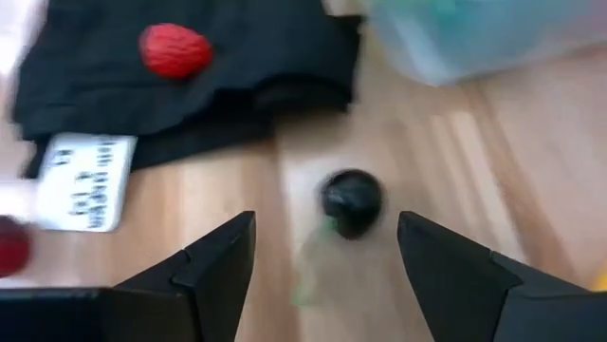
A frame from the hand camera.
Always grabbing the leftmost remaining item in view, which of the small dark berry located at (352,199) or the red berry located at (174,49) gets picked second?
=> the small dark berry
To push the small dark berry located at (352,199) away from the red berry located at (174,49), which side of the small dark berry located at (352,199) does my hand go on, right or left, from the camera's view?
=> left
